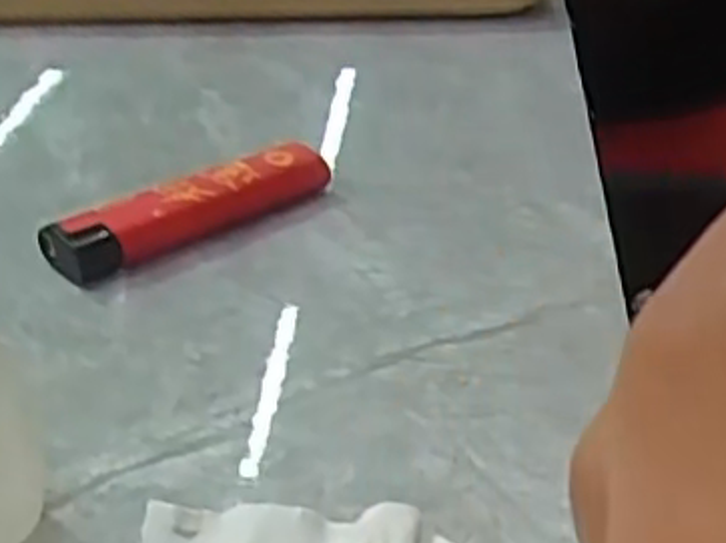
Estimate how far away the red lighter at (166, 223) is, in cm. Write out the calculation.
Edges: (48, 263), (325, 160)
Real span ≈ 7.4 cm
Span in pixels = √((325 − 48)² + (263 − 160)²) = 296 px
Focal length ≈ 1180 px
Distance = focal length × real span ÷ span in pixels = 1180 × 7.4 ÷ 296 = 29.5 cm
